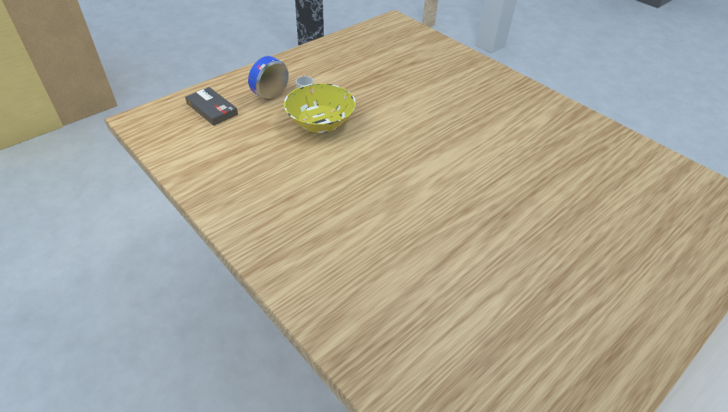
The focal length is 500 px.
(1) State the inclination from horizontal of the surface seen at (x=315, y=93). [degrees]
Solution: 57
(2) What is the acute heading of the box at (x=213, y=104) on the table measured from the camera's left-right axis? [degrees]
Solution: 46
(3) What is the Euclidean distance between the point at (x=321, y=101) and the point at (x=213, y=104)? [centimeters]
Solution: 21.9
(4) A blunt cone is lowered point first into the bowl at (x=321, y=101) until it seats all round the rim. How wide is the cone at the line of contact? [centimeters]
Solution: 13.5
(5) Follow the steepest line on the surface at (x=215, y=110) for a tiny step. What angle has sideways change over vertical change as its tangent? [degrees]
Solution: 90
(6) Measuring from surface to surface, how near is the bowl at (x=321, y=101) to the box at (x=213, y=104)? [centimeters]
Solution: 10.1
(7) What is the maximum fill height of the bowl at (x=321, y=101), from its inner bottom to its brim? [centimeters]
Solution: 3.6
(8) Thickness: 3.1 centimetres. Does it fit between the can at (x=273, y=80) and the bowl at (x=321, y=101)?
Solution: Yes
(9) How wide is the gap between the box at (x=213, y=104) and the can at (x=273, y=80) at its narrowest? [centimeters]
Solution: 5.2
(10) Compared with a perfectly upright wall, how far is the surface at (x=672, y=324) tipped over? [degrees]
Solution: 90
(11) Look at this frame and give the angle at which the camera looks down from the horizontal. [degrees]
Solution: 46
